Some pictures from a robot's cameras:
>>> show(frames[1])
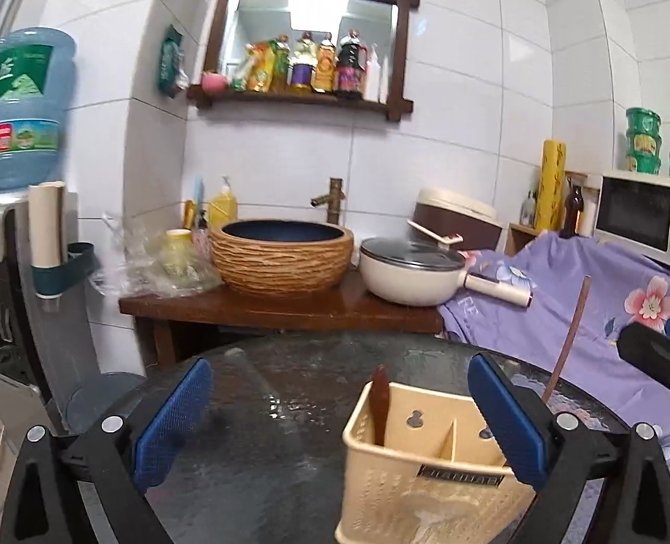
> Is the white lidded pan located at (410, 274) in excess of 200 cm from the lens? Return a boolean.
False
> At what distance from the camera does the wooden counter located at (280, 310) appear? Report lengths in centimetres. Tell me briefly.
Somewhere near 69.9 cm.
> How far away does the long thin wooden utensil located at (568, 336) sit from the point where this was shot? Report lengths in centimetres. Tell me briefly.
It's 19.7 cm away.
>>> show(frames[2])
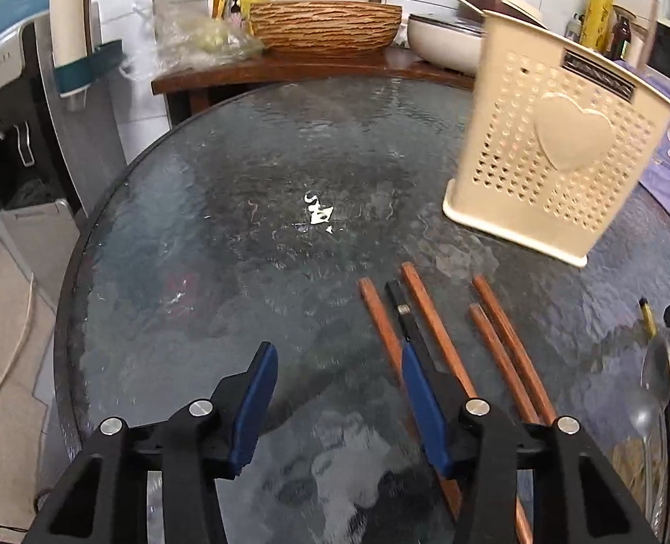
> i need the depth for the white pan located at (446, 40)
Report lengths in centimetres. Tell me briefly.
Looks like 54.3 cm.
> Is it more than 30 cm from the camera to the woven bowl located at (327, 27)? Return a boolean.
True
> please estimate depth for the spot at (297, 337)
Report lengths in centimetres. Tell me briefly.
Roughly 16.4 cm.
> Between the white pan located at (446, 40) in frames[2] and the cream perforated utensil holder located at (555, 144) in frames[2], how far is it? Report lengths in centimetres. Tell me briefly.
Best guess: 59.4 cm.
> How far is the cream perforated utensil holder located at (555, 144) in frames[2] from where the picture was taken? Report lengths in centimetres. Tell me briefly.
The depth is 15.4 cm.
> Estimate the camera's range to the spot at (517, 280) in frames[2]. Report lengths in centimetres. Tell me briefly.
About 19.6 cm.
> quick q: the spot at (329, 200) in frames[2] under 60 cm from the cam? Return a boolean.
True
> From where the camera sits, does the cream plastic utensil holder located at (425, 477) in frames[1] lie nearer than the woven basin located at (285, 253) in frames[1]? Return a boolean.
True
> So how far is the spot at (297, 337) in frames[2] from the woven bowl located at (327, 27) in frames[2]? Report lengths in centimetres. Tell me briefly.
Straight line: 65.6 cm.
